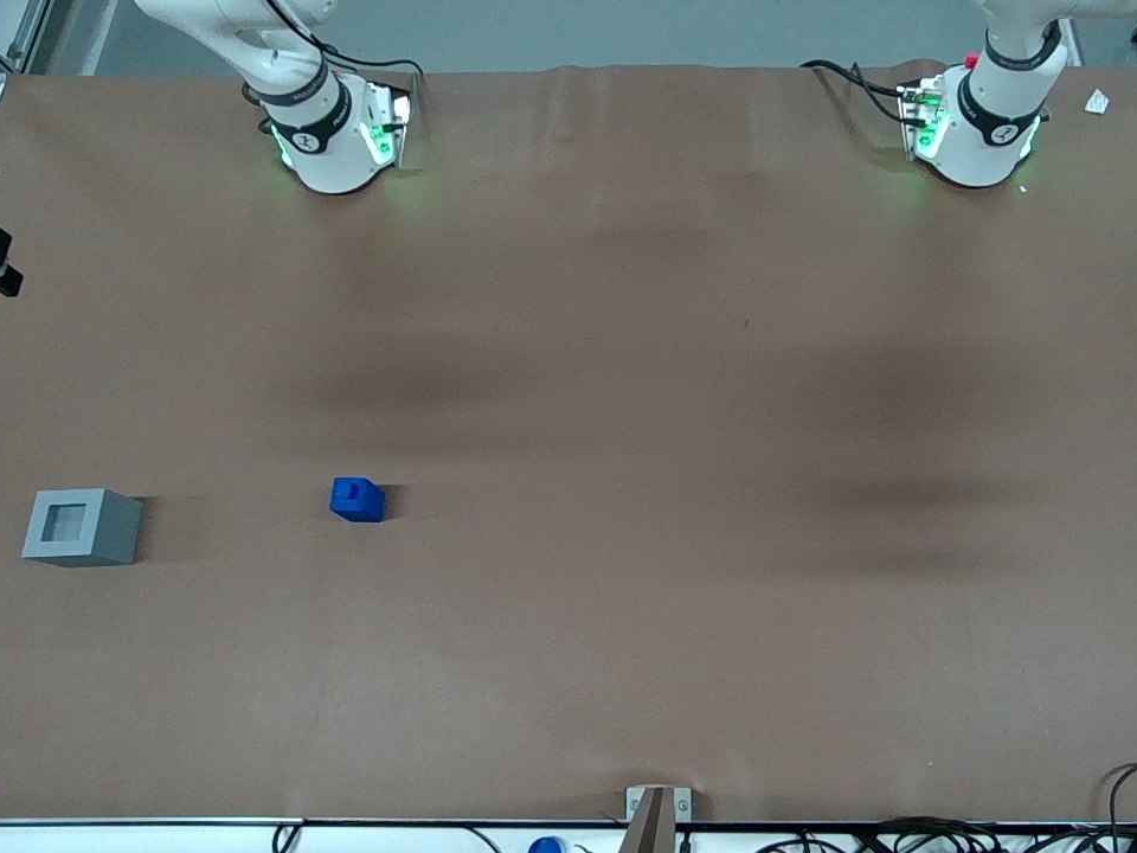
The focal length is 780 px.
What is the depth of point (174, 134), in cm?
134.8
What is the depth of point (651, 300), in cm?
121.4
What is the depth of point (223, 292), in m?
1.24
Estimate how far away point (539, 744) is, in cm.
99.4
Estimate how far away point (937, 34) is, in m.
2.45
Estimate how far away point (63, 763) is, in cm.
98.8
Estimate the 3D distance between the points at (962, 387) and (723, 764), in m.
0.63
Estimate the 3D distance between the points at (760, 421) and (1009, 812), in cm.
58.4
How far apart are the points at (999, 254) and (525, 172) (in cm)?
77.6
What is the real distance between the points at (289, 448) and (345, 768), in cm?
45.3
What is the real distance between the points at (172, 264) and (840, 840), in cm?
129.9
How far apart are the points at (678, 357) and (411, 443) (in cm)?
41.4
